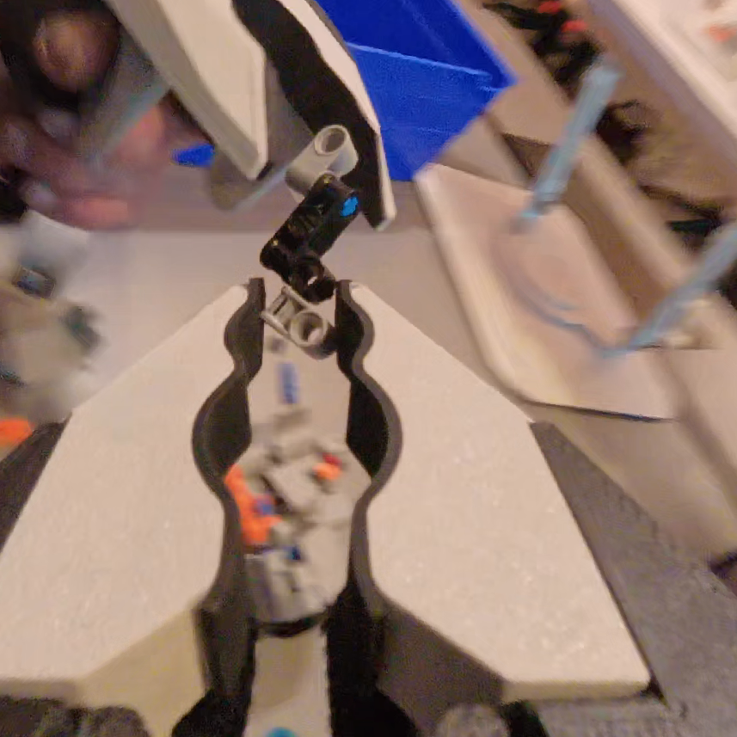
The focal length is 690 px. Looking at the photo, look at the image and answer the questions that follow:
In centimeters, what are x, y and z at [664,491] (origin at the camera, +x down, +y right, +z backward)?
(7.6, 18.2, -46.2)

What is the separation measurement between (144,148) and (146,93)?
71 millimetres

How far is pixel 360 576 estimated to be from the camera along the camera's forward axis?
74mm

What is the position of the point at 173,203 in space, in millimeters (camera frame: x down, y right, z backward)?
(-96, -114, -385)

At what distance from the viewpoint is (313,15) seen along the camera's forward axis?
217mm

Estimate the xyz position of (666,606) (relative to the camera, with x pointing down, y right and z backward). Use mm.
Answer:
(24, 30, -74)

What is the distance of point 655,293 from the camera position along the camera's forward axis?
0.63 meters

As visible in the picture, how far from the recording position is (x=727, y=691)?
0.220 ft

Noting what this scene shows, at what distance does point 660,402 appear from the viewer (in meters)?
0.52

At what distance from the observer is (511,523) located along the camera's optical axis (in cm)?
8.2

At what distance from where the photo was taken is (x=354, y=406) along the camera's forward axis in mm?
107

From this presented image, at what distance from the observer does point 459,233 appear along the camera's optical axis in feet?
1.70

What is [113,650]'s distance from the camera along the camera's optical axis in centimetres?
6.4
